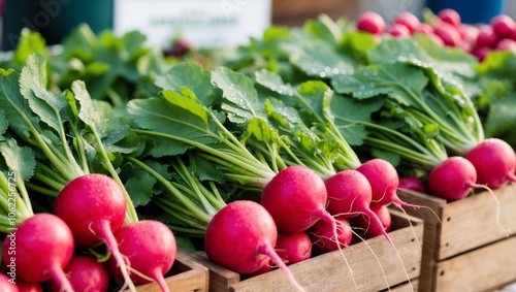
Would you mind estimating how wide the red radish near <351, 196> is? 34mm
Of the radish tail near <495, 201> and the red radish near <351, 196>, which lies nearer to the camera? The red radish
